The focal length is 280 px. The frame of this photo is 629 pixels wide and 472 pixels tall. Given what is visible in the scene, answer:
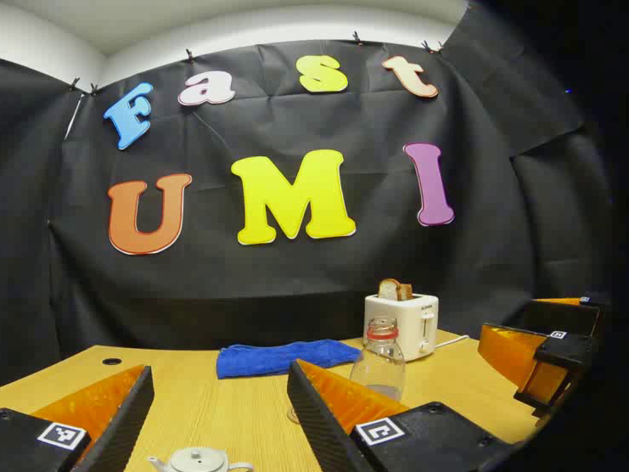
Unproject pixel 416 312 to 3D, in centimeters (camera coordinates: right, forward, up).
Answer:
(23.1, 53.8, -17.4)

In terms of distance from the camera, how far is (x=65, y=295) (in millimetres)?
599

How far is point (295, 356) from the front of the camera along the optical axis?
0.57 m

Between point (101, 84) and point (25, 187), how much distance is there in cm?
81.3

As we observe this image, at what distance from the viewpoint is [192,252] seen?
2.325 feet

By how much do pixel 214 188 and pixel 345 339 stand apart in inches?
25.29

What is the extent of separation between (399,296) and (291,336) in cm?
32.6

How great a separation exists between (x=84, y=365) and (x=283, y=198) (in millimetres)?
742

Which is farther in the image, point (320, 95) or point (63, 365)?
point (320, 95)

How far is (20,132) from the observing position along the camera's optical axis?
1.517ft

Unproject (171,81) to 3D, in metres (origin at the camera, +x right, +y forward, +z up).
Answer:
(-0.516, 0.855, 0.769)

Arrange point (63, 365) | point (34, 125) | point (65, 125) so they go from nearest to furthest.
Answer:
1. point (63, 365)
2. point (34, 125)
3. point (65, 125)

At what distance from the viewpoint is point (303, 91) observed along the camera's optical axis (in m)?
0.88

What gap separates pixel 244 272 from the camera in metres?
0.72

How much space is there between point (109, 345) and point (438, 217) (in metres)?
1.16

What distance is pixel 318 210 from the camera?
2.569ft

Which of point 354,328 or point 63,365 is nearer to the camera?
point 63,365

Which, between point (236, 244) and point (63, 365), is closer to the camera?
point (63, 365)

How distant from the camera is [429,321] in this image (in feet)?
1.79

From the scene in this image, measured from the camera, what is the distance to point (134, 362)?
0.48 m

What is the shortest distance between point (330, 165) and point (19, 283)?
1.08 m

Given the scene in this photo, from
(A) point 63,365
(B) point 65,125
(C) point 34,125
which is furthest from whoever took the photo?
(B) point 65,125

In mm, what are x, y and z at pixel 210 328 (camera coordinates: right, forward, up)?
(-281, 679, -296)
